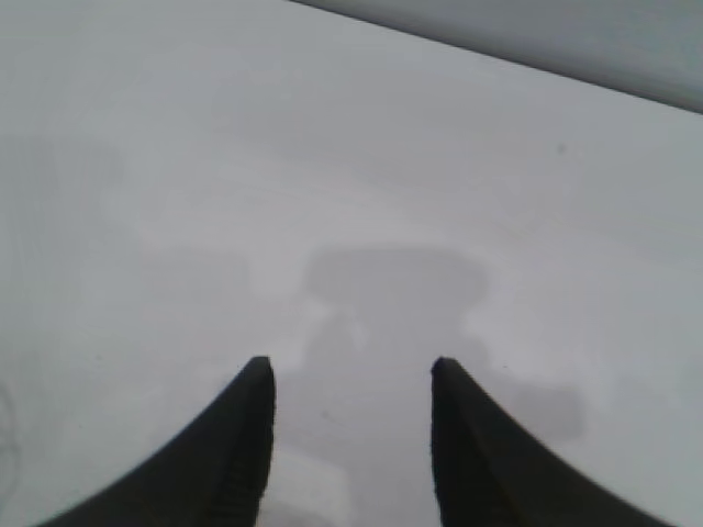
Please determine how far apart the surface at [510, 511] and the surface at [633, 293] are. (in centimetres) 24.5 centimetres.
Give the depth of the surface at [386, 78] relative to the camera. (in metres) 0.324 metres.
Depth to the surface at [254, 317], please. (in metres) 0.296 metres.
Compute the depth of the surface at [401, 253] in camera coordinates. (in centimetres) 29.7 centimetres.
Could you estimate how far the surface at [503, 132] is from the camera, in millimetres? 309 millimetres.
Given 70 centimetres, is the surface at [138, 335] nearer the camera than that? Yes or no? Yes.
